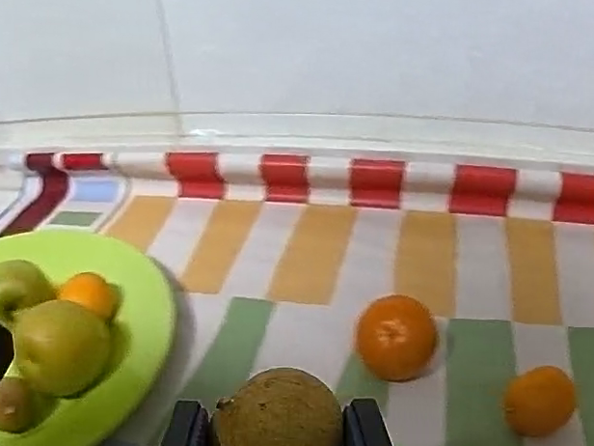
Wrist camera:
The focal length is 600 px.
Approaching the rough brownish-yellow round fruit located at (278, 431) to sweep it apart from the large orange located at (396, 337): come at it from the right or left, in camera terms?
[A] right
[B] left
-> A
Held up as a printed transparency and seen from its printed side, which side of the smaller orange located at (538, 402) would the large orange located at (396, 337) be on, left or right?
[A] left
[B] right
-> A
Tapping the smaller orange located at (538, 402) on its left side as the camera sees it: will that move the smaller orange located at (538, 402) away from the rough brownish-yellow round fruit located at (278, 431)?
[A] yes
[B] no
-> A
